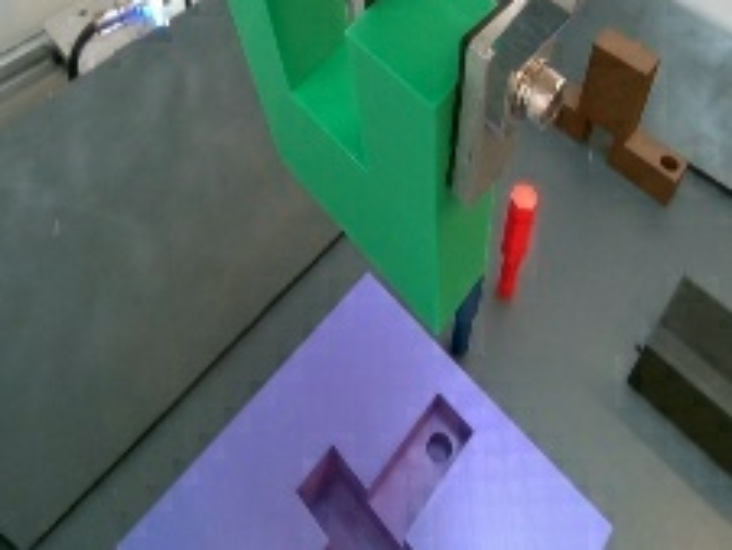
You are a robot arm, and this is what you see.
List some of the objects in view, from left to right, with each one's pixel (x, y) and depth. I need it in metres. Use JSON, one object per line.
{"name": "red peg", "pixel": [522, 203], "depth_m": 0.412}
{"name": "brown plastic block", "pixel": [570, 118], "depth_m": 0.589}
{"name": "brown plastic block", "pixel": [619, 76], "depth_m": 0.519}
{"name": "brown plastic block", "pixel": [639, 157], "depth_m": 0.543}

